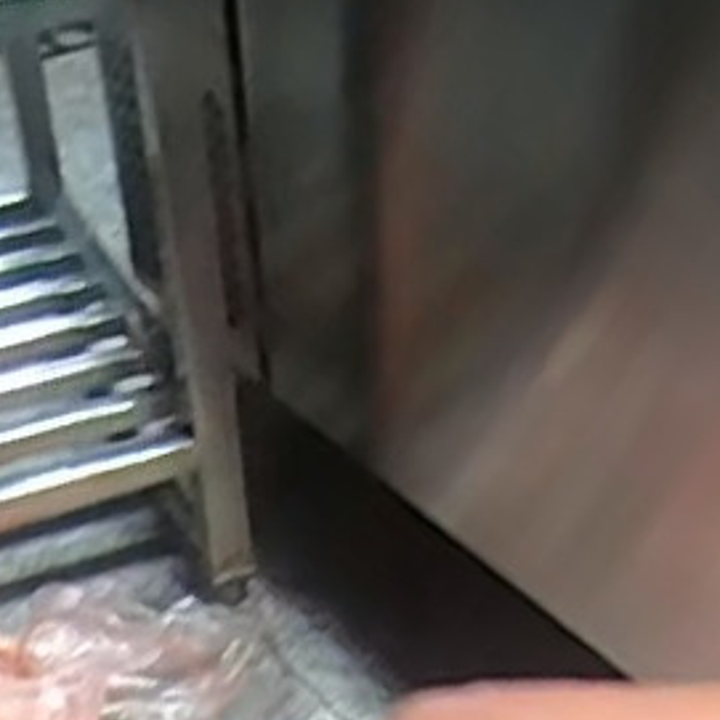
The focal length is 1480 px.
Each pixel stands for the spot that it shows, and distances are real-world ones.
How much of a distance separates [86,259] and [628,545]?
67.3cm

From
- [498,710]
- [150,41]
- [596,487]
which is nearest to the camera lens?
[498,710]

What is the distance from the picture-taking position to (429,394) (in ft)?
4.66

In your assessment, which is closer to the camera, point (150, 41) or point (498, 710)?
point (498, 710)

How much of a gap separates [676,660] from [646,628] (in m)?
0.04

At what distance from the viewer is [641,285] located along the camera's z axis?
3.786 ft

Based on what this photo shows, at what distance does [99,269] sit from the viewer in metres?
1.57

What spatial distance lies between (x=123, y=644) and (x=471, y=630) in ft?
1.02

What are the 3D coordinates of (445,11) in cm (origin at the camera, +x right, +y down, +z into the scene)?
(7.0, -28.8, 125.7)

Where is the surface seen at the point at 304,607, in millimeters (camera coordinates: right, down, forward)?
(-51, 227, 1343)

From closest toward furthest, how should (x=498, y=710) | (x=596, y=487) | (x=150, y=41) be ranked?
(x=498, y=710), (x=150, y=41), (x=596, y=487)

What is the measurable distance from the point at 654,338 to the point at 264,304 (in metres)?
0.39

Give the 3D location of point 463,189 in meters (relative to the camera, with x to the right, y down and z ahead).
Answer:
(0.096, -0.158, 1.408)

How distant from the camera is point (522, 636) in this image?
1275 mm

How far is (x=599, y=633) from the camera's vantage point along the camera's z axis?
134.5 cm

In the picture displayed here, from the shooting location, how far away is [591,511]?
1279mm

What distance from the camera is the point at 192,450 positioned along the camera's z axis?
129.4 centimetres

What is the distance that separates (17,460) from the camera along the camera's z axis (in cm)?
147.6

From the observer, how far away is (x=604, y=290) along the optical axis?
47.15 inches

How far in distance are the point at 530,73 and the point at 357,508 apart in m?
0.40

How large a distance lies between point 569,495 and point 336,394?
0.28 meters
